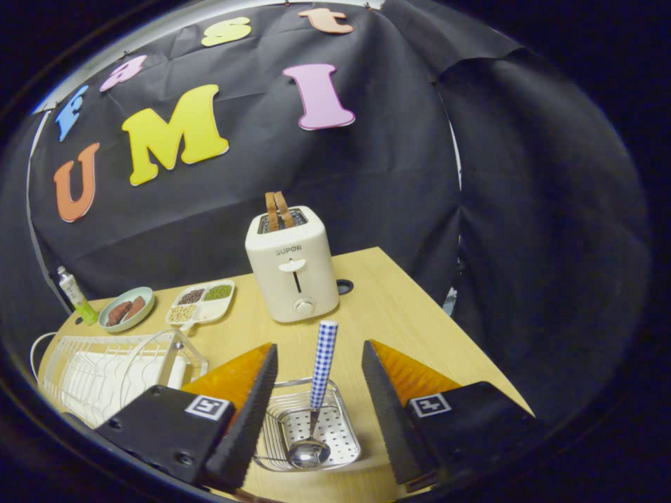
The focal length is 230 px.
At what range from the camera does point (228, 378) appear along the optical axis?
8.7cm

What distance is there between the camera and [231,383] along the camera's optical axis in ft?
0.27

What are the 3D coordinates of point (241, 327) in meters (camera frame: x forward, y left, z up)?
(0.367, 0.171, -0.162)

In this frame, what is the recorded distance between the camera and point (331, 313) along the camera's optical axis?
386 mm

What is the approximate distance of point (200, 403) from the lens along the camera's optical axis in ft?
0.18

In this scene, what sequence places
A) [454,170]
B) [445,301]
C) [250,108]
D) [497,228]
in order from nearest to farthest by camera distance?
[250,108] → [497,228] → [454,170] → [445,301]

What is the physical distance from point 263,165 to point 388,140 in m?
0.39

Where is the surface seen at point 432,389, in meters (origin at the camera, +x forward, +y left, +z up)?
(0.077, -0.046, -0.072)

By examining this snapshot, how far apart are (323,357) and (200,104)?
2.536ft

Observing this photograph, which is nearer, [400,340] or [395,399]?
[395,399]

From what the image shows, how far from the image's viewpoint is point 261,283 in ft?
1.11

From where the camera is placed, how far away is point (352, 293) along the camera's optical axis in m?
0.44

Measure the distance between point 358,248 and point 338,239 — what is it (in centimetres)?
7.3

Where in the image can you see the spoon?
(316, 397)

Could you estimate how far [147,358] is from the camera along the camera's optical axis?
9.69 inches

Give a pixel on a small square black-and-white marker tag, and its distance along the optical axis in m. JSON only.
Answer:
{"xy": [207, 408], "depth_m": 0.052}

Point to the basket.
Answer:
(344,439)

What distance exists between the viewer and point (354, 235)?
69.6 cm

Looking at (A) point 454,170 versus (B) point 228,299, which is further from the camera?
(A) point 454,170

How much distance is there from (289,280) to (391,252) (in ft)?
1.58
